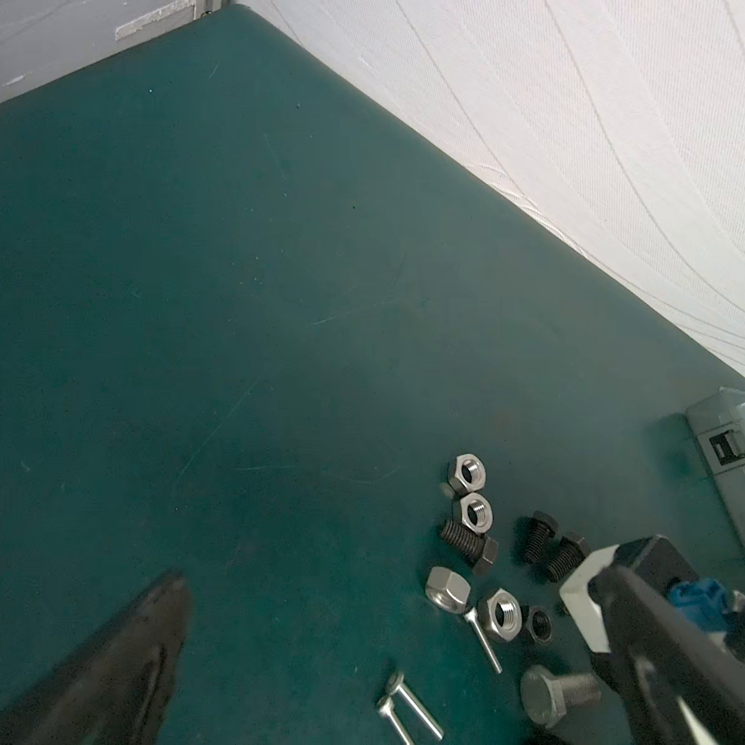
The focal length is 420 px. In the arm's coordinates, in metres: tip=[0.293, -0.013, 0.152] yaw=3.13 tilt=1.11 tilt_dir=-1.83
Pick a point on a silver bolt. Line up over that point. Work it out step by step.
Silver bolt: pixel (397, 689)
Going straight down, the gripper lands at: (258, 634)
Error right in the image ~ 0.073 m
Error up in the image ~ -0.022 m
Image right, in the arm's axes = (cos(yaw), sin(yaw)) = (cos(3.13), sin(3.13)) = (-1.000, 0.012)
Image up, in the arm's axes = (-sin(yaw), cos(yaw)) = (-0.012, -1.000)
Move = error right * image right + error up * image up = 0.073 * (-1.000, 0.012) + (-0.022) * (-0.012, -1.000) = (-0.073, 0.023) m
Goal = tip + move = (0.293, -0.013) + (-0.073, 0.023) = (0.220, 0.010) m
Length of the move = sqrt((-0.073)**2 + 0.023**2) = 0.077 m
Lined up to begin with (within 0.02 m)? 0.077 >= 0.02, so no
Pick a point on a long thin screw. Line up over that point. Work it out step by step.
Long thin screw: pixel (472, 614)
Going straight down, the gripper lands at: (258, 634)
Error right in the image ~ 0.122 m
Error up in the image ~ 0.010 m
Image right, in the arm's axes = (cos(yaw), sin(yaw)) = (cos(3.13), sin(3.13)) = (-1.000, 0.012)
Image up, in the arm's axes = (-sin(yaw), cos(yaw)) = (-0.012, -1.000)
Move = error right * image right + error up * image up = 0.122 * (-1.000, 0.012) + 0.010 * (-0.012, -1.000) = (-0.122, -0.009) m
Goal = tip + move = (0.293, -0.013) + (-0.122, -0.009) = (0.171, -0.022) m
Length of the move = sqrt((-0.122)**2 + (-0.009)**2) = 0.122 m
Lined up to begin with (within 0.02 m)? 0.122 >= 0.02, so no
